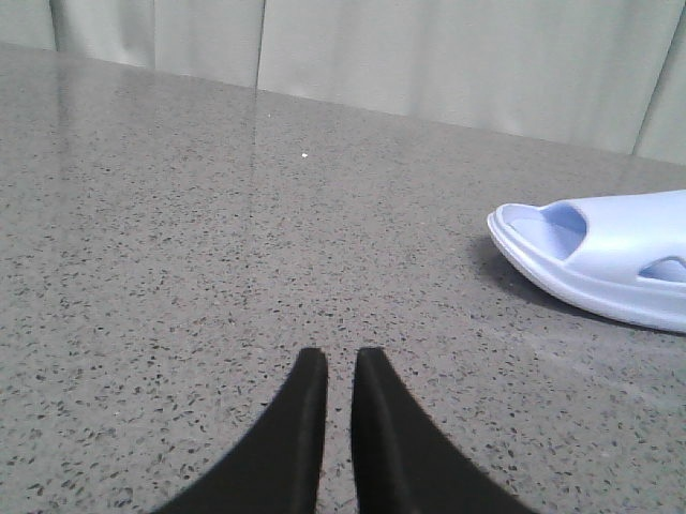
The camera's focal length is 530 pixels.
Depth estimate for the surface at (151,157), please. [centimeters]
Approx. 39 cm
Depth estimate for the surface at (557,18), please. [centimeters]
Approx. 56 cm
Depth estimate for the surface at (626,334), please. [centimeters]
Approx. 28 cm
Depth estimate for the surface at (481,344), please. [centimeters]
Approx. 25 cm
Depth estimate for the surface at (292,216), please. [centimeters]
Approx. 34 cm
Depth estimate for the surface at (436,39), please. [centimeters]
Approx. 58 cm
